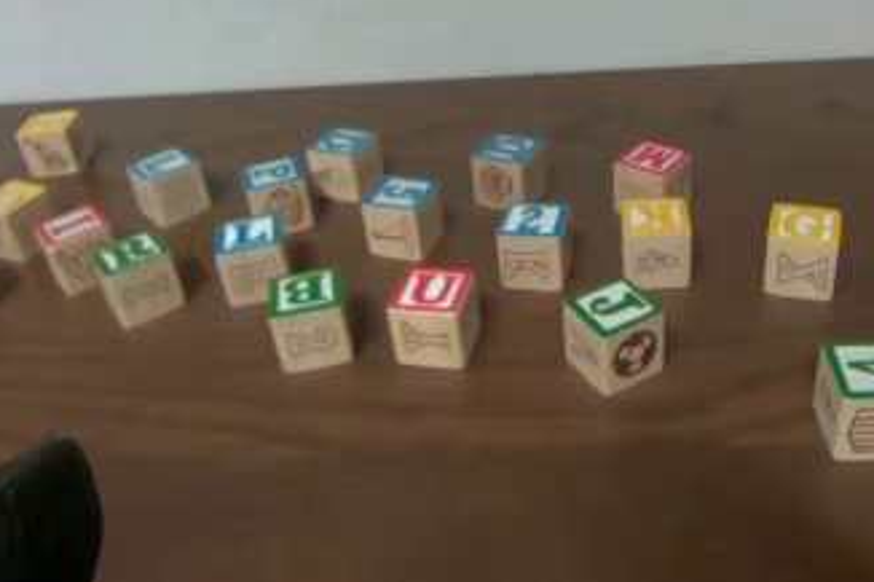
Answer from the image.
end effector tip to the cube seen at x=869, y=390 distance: 0.237 m
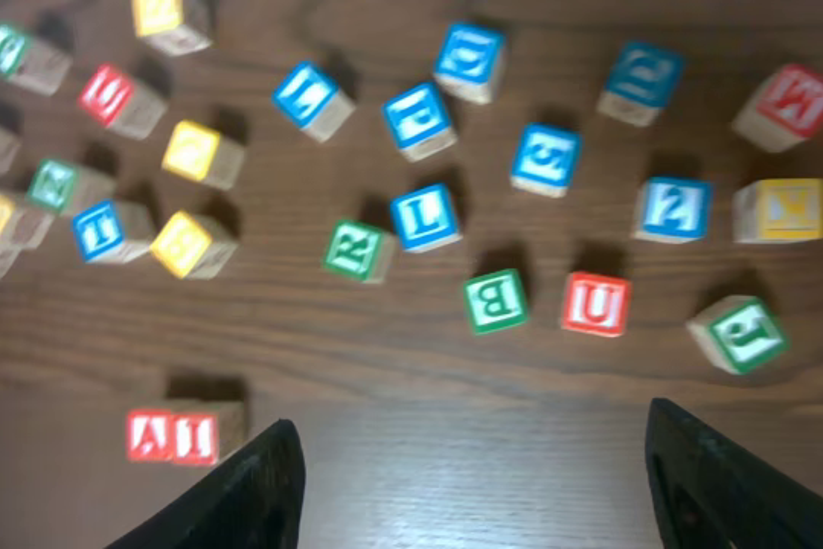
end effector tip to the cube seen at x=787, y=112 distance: 0.257 m
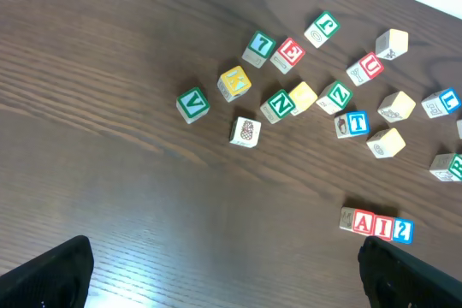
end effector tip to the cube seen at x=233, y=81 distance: 0.281 m
